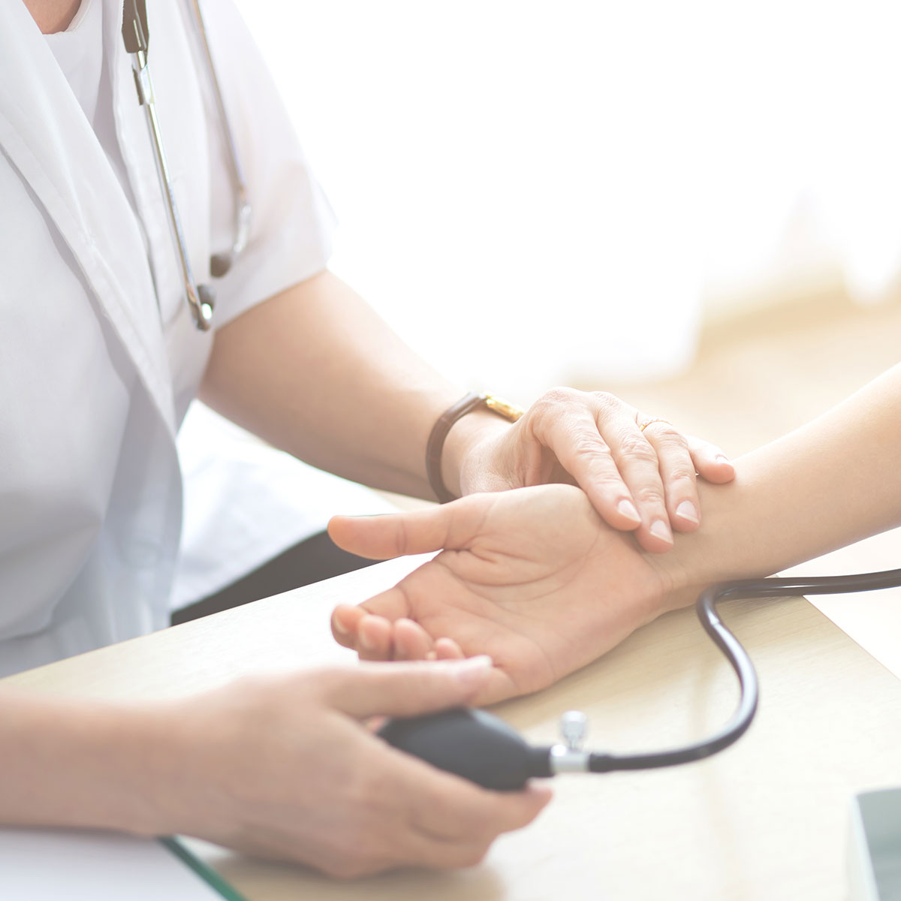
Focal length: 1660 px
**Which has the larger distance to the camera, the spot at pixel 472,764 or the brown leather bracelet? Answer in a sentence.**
From the camera's viewpoint, the farther of the spot at pixel 472,764 and the brown leather bracelet is the brown leather bracelet.

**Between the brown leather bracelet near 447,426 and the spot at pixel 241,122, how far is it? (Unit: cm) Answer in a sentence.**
The brown leather bracelet near 447,426 lies at a distance from the spot at pixel 241,122 of about 19.6 cm.

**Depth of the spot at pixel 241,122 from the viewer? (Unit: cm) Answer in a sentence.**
In camera coordinates, the spot at pixel 241,122 has a depth of 86.4 cm.

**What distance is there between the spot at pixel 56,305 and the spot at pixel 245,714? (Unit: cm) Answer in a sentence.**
Measured point to point, the spot at pixel 56,305 and the spot at pixel 245,714 are 24.2 cm apart.

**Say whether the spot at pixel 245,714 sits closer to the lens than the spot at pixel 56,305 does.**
yes

